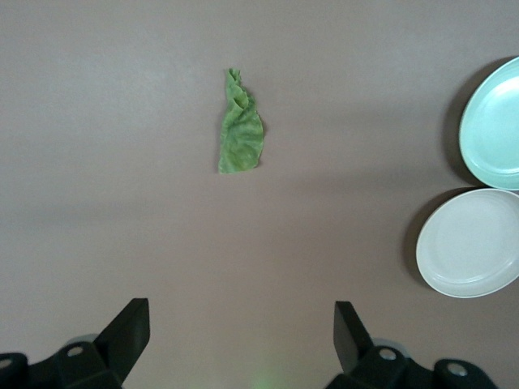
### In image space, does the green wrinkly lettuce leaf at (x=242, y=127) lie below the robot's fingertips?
No.

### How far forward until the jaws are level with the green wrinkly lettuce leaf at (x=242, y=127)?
About 31.5 centimetres.

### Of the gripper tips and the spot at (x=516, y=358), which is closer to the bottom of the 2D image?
The spot at (x=516, y=358).

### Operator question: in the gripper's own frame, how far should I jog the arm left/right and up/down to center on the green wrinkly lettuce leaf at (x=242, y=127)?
2.0 centimetres to the left, 13.9 centimetres up.

